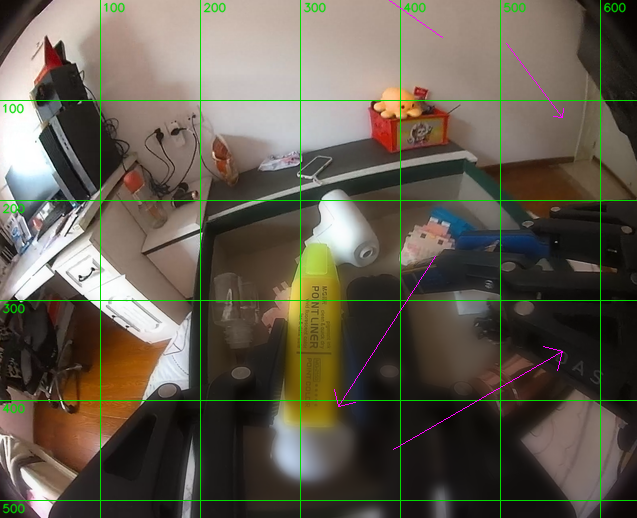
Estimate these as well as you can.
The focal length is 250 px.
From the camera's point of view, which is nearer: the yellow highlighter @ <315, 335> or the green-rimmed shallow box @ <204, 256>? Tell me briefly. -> The yellow highlighter is nearer the lens.
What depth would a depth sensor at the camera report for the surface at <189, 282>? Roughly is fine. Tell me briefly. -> I'd estimate 97 centimetres.
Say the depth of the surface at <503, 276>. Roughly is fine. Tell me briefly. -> Somewhere near 8 centimetres.
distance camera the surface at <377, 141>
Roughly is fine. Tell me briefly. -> 105 centimetres, roughly.
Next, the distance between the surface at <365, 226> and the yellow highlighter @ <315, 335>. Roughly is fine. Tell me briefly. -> 11 centimetres
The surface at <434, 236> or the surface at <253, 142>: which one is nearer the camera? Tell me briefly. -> Closer: the surface at <434, 236>
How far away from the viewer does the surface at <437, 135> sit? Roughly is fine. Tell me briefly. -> It's about 92 centimetres away.
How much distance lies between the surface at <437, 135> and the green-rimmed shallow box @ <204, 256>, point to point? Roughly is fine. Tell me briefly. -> Looks like 111 centimetres.
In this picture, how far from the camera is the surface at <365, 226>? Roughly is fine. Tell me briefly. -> The camera is 19 centimetres from the surface at <365, 226>.
